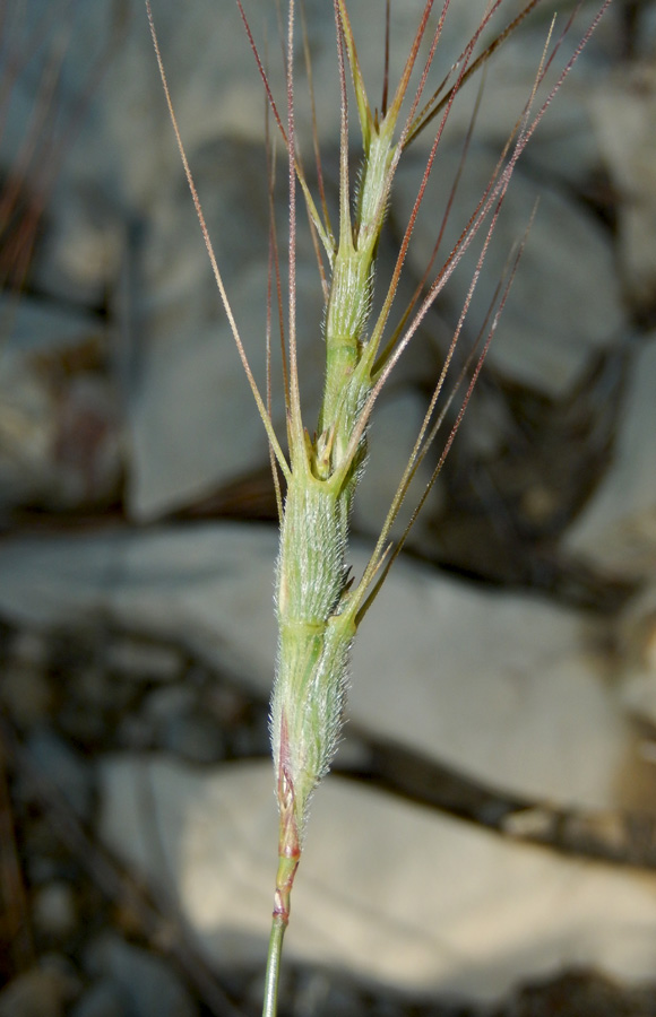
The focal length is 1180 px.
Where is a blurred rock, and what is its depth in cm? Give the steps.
Position in the image: (542, 280)
Opposite edges: (415, 156), (589, 357)
Size in pixels = sqrt((589 - 415)^2 + (357 - 156)^2) = 266 px
Actual size ≈ 4.4 cm
Distance = focal length * actual size / size in pixels = 1180 * 4.4 / 266 = 19.5 cm
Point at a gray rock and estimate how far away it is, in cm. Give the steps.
Position in the image: (62, 770)
Opposite edges: (34, 729), (89, 818)
Size in pixels = sqrt((89 - 34)^2 + (818 - 729)^2) = 105 px
Actual size ≈ 1.6 cm
Distance = focal length * actual size / size in pixels = 1180 * 1.6 / 105 = 18.0 cm
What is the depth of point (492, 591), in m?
0.187
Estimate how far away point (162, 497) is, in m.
0.193
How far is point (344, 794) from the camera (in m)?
0.176
